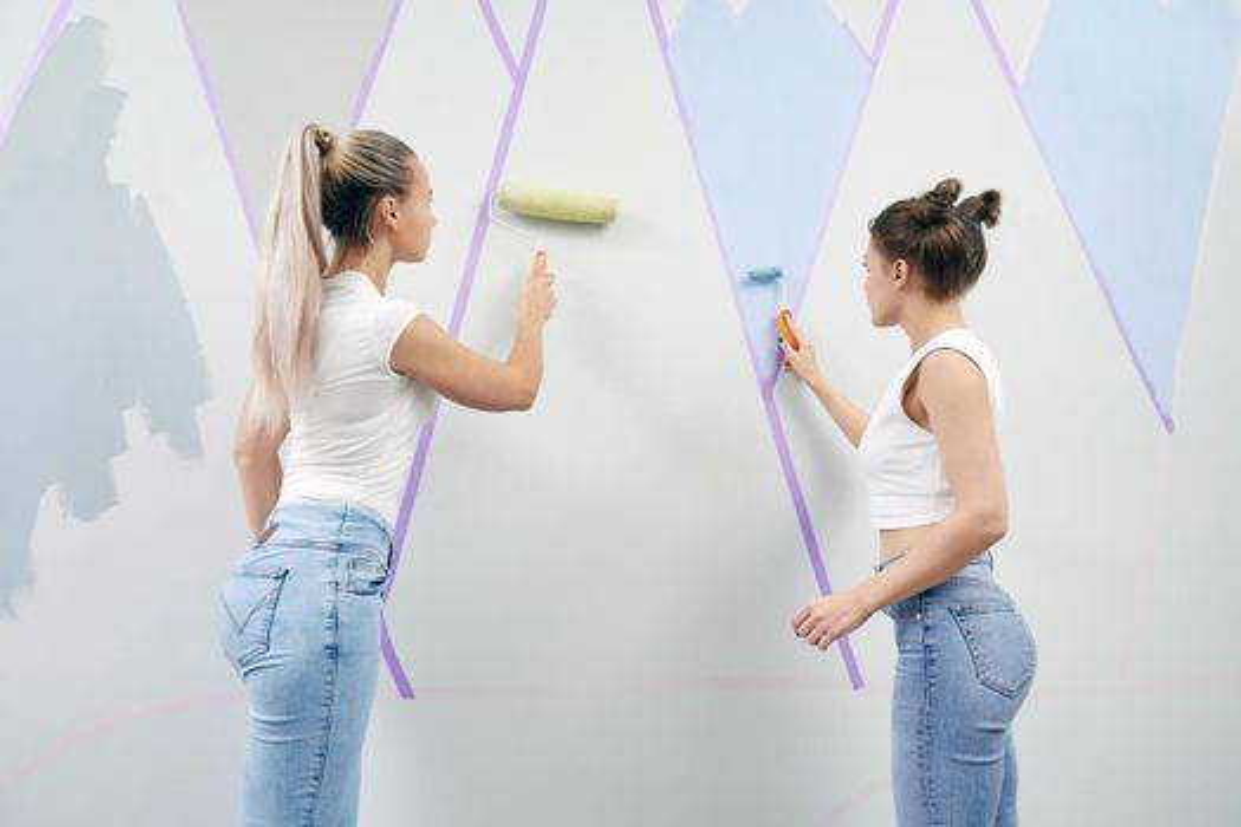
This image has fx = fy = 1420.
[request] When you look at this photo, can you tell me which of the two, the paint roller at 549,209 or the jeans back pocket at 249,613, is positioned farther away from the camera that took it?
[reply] paint roller
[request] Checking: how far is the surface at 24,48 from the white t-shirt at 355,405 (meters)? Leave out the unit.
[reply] 0.95
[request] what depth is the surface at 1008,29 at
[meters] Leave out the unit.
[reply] 3.17
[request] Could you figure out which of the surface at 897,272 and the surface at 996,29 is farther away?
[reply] surface at 996,29
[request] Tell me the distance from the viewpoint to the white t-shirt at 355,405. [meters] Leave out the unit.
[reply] 2.29
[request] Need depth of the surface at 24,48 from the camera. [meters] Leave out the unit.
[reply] 2.55
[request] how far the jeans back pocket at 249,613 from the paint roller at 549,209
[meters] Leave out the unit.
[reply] 1.02
